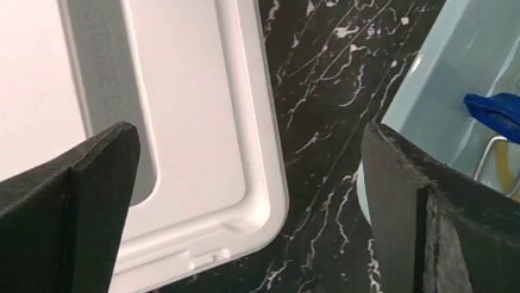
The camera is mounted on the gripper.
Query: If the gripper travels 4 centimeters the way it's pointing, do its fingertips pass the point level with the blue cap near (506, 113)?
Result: Nope
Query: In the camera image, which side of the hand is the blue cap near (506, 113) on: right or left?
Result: Right
